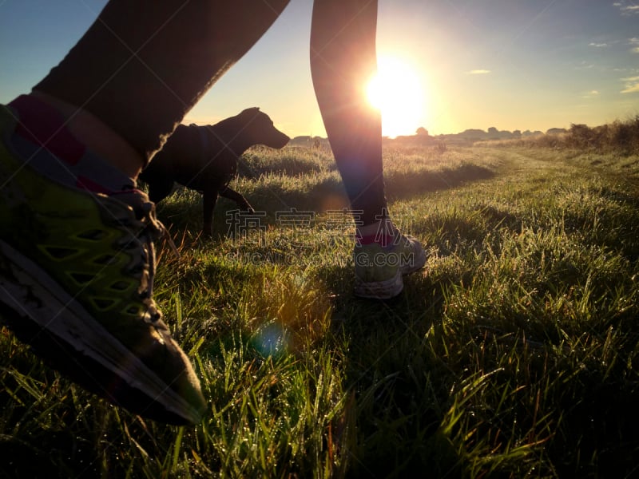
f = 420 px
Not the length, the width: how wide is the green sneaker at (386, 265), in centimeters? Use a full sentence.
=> The estimated width of the green sneaker at (386, 265) is 11.1 cm.
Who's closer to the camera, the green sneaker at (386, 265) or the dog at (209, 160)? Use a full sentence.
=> Of the green sneaker at (386, 265) and the dog at (209, 160), the one in front from the camera's view is the green sneaker.
